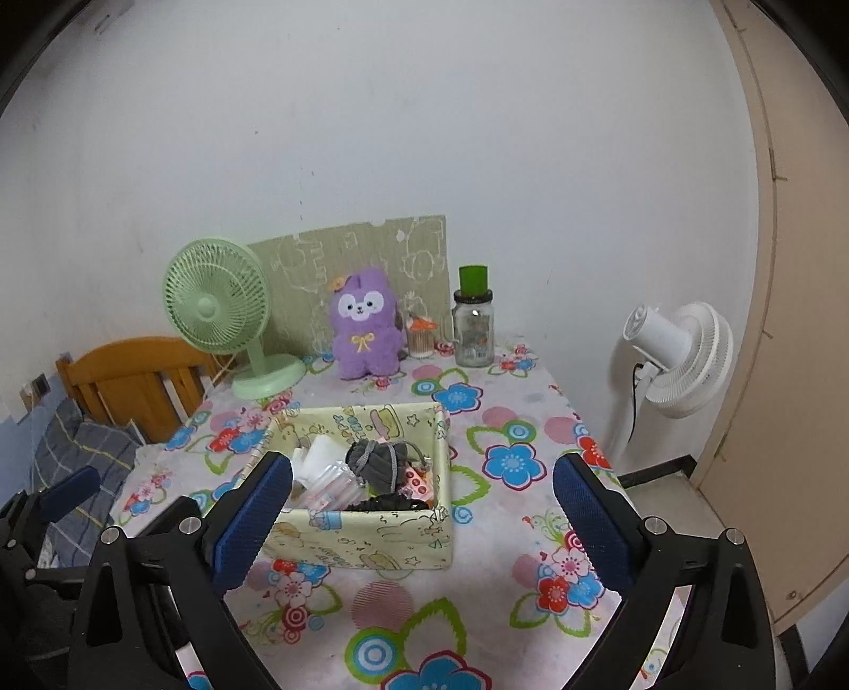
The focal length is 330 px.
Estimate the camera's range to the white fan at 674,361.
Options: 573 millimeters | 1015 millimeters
573 millimeters
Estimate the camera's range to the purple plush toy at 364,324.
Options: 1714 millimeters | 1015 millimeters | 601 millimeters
601 millimeters
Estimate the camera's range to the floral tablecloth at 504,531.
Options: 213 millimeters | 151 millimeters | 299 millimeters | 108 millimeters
299 millimeters
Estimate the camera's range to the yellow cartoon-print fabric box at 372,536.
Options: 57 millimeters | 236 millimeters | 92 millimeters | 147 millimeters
236 millimeters
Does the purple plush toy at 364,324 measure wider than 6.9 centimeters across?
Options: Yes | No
Yes
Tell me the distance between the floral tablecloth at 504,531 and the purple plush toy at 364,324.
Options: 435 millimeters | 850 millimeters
435 millimeters
